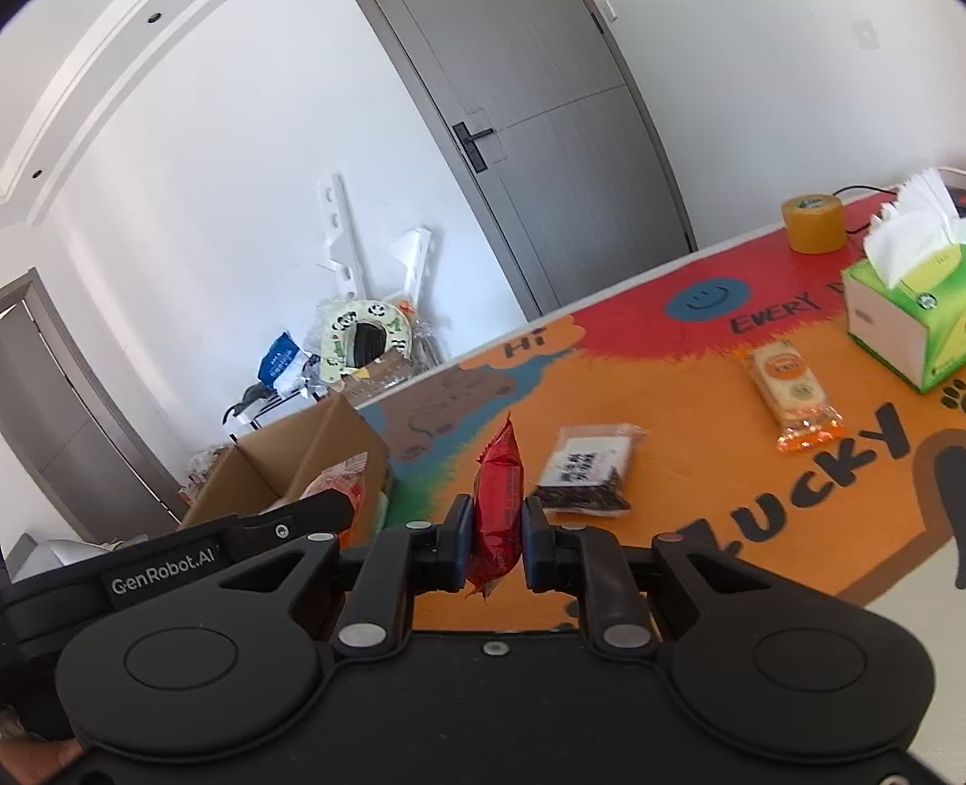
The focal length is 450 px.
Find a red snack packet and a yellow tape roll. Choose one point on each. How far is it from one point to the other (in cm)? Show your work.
Red snack packet: pixel (498, 491), depth ≈ 13.5 cm
Yellow tape roll: pixel (816, 216), depth ≈ 37.0 cm
Gap across the image ≈ 41.5 cm
Depth gap = 37.0 − 13.5 = 23.5 cm
Distance = √(gap across the image² + depth gap²) = √(41.5² + 23.5²) = 47.7 cm
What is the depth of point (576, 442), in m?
0.298
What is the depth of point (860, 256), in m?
0.348
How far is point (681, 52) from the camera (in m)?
1.003
